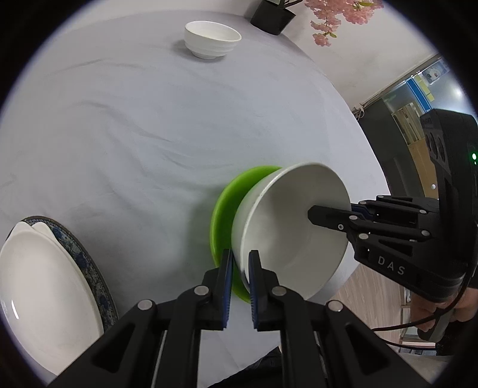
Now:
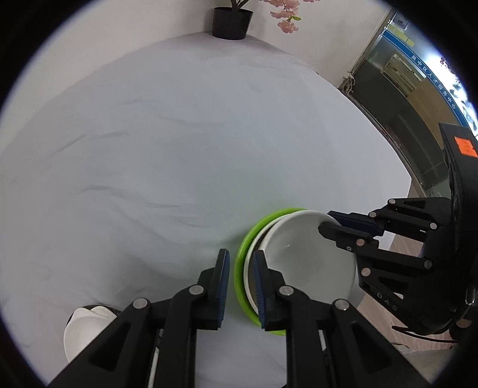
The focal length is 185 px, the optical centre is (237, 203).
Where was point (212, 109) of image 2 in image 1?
[228, 74]
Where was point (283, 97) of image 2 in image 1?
[295, 90]
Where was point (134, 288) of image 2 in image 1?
[90, 209]
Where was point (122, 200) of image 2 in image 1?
[114, 119]
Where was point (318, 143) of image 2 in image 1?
[317, 137]
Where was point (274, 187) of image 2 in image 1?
[266, 155]
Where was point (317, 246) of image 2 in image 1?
[298, 220]
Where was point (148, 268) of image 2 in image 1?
[112, 190]
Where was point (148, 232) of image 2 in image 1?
[127, 154]
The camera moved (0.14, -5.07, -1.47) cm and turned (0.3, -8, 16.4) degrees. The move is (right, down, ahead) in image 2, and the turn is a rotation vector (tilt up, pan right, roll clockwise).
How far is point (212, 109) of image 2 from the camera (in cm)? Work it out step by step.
Match in image 1: (228, 74)
Lens distortion: too large to triangulate
Depth ≈ 26.6 cm
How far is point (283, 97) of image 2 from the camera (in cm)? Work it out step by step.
Match in image 1: (295, 90)
Lens distortion: too large to triangulate
Depth ≈ 30.8 cm
